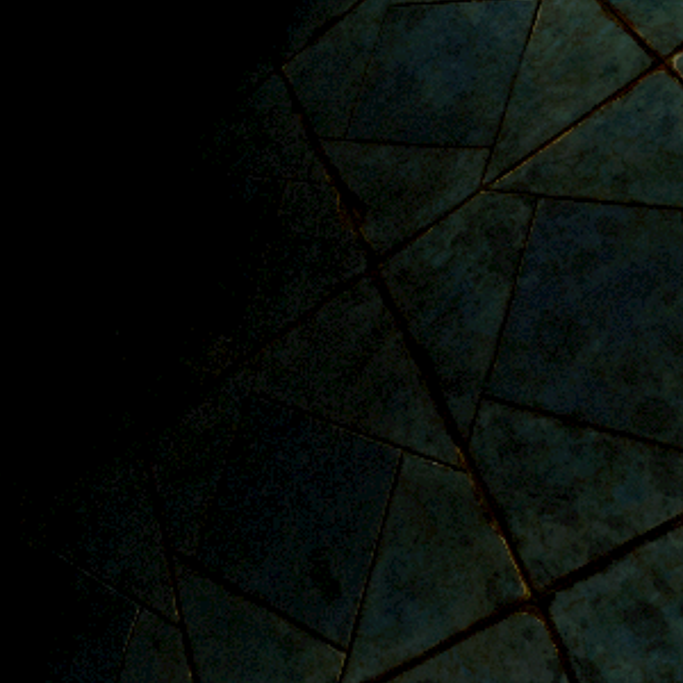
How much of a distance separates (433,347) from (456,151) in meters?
0.84

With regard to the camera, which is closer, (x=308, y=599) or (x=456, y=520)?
(x=456, y=520)

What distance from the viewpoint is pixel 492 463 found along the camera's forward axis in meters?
2.56

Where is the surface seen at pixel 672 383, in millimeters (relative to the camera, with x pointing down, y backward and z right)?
(118, -2299, 1062)

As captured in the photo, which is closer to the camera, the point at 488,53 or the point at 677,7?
the point at 677,7

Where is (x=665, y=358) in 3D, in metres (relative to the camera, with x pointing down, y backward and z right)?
(0.04, -2.33, 1.06)

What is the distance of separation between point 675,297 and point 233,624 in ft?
6.65

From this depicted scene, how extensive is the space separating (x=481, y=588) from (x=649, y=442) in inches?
28.5

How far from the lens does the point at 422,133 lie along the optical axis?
10.1 ft

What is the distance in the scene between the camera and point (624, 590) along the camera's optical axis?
7.39ft

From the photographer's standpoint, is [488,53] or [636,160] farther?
[488,53]

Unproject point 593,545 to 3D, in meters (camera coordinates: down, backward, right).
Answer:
(0.61, -2.33, 0.79)

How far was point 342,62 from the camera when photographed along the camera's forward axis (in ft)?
11.3

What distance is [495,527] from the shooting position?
2.51 metres

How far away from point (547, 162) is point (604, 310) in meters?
0.64

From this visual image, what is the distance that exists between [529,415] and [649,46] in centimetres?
147

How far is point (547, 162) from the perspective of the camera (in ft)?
8.90

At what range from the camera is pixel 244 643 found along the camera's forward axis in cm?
293

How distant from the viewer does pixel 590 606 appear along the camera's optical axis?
230 cm

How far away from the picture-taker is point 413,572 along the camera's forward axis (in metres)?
2.63

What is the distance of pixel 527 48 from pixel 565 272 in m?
1.03
